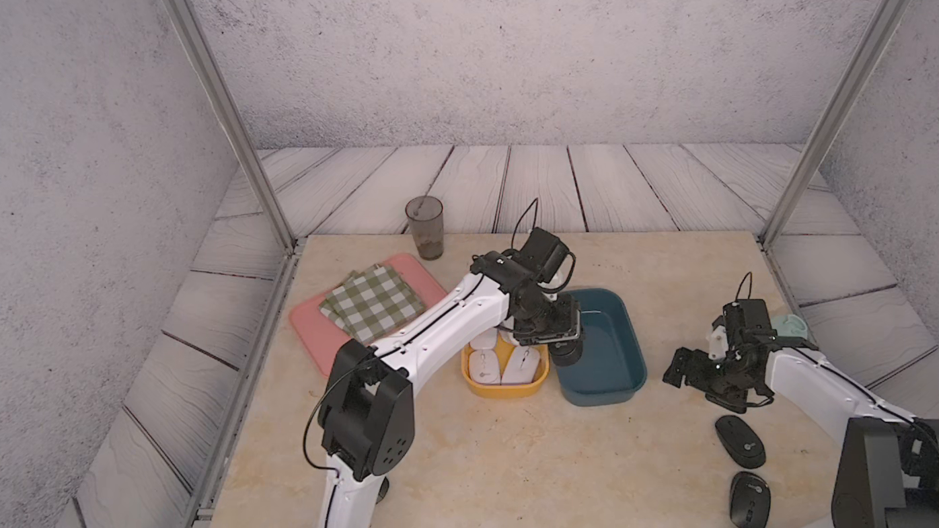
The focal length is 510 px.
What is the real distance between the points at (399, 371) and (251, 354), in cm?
72.2
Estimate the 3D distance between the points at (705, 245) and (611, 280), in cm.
26.9
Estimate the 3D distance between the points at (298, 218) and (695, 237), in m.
0.972
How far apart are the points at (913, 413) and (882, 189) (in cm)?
38.9
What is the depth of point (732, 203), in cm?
120.2
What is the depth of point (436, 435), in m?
0.923
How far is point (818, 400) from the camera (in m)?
0.557
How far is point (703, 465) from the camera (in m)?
0.879
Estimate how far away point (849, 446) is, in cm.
47.3
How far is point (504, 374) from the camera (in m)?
0.979
